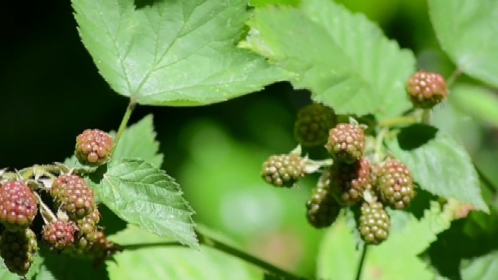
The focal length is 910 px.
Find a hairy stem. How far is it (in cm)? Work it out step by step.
Location: (124, 123)
Opposite edges: (113, 151), (133, 100)
Size in pixels = √((133 - 113)² + (151 - 100)²) = 55 px
Real size ≈ 1.8 cm
Depth = focal length · real size / size in pixels = 910 · 1.8 / 55 = 29.8 cm
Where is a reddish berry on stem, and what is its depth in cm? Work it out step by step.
Location: (15, 205)
Opposite edges: (9, 181), (21, 227)
Size in pixels = √((21 - 9)² + (227 - 181)²) = 48 px
Real size ≈ 1.4 cm
Depth = focal length · real size / size in pixels = 910 · 1.4 / 48 = 26.5 cm
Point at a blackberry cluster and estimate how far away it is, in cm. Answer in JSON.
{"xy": [22, 209], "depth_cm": 26.1}
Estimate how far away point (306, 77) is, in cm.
31.8
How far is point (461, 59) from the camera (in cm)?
35.6
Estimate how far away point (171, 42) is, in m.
0.310
